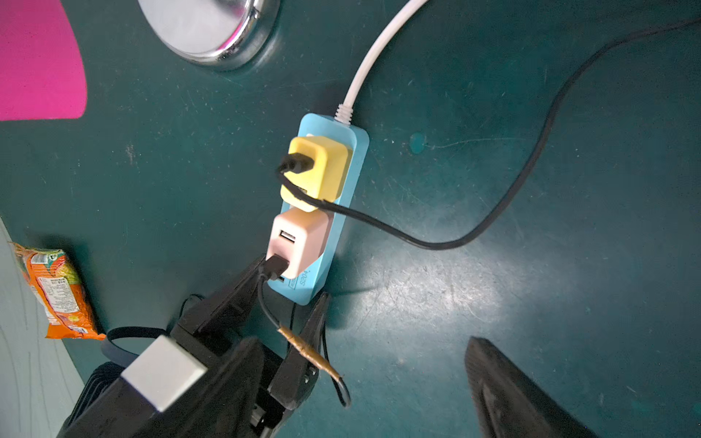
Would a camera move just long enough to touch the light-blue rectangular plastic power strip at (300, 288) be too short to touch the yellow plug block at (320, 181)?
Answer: no
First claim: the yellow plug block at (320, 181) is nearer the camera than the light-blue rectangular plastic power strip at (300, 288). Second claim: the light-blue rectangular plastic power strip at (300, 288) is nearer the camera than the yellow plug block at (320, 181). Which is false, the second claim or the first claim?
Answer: the second claim
